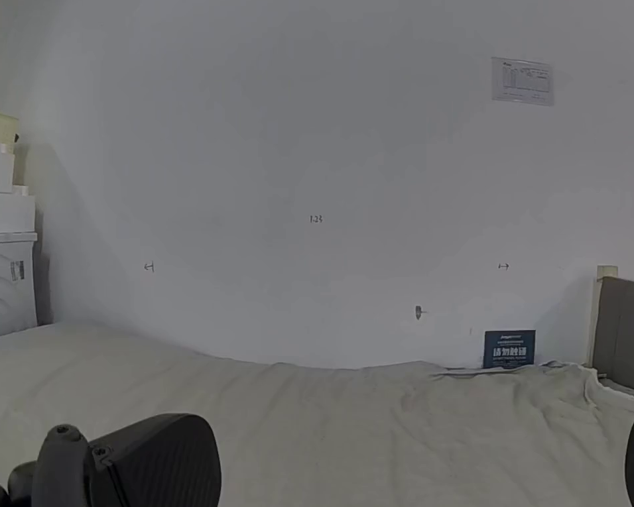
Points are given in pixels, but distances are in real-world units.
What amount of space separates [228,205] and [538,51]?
1204 millimetres

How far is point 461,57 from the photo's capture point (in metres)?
1.080

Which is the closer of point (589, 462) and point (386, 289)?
point (589, 462)

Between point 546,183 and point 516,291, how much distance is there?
0.374 metres

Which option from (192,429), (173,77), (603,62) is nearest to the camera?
(192,429)

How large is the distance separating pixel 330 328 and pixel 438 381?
39.0 centimetres

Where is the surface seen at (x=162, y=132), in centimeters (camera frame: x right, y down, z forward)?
(-60.1, -43.0, 133.0)

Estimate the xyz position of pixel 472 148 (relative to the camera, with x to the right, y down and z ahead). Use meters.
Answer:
(0.485, -0.337, 1.094)

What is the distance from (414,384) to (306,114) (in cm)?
90.2

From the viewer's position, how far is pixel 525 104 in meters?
1.043

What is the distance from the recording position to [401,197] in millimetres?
1154

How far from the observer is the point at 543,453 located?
0.558 metres

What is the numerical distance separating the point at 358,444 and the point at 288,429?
0.509 ft

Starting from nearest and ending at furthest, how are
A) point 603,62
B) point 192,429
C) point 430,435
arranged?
point 192,429 → point 430,435 → point 603,62

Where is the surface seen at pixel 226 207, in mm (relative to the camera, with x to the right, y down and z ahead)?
(-314, -150, 1283)

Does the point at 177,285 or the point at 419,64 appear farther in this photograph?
the point at 177,285

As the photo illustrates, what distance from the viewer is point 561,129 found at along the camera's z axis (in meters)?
1.019

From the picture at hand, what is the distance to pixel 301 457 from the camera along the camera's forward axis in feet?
2.146

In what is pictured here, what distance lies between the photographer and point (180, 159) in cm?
131.6

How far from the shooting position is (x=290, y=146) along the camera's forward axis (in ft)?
4.012

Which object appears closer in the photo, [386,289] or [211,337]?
[386,289]

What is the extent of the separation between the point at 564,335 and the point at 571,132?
0.708 meters

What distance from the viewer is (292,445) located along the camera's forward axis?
2.287 feet
